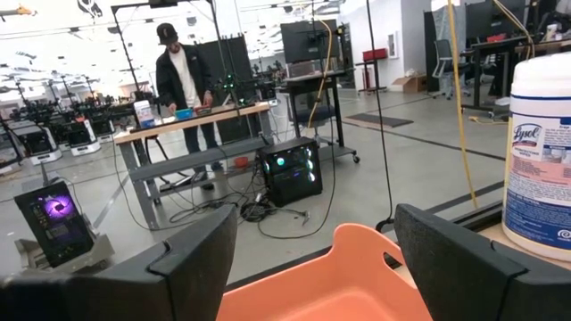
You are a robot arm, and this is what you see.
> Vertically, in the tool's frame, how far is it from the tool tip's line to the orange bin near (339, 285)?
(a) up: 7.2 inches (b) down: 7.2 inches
(b) down: 7.2 inches
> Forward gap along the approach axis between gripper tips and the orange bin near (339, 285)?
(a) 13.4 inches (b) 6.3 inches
(b) 6.3 inches
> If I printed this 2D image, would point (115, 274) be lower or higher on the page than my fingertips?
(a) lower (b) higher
(a) lower
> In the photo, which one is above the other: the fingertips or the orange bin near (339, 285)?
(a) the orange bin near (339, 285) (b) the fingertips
(b) the fingertips
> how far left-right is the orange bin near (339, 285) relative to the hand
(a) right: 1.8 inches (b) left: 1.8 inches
(a) right: 1.8 inches
